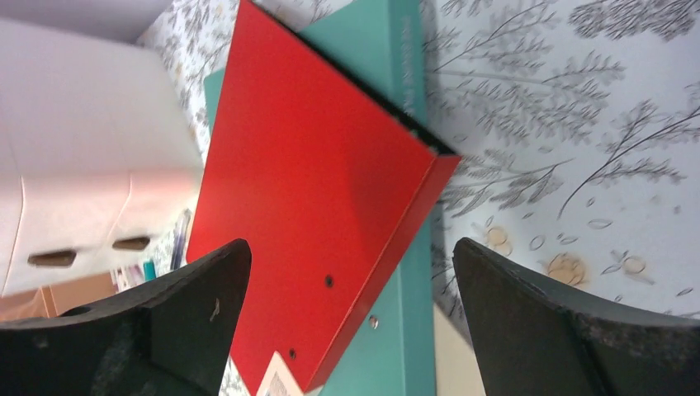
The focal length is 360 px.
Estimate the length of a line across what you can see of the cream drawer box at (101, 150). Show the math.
Physical size ≈ 28.8 cm
Edges: (101, 40), (101, 271)
Apparent size = 271 - 40 = 231 px
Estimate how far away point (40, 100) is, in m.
0.312
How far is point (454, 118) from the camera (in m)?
0.213
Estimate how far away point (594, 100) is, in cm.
16.9
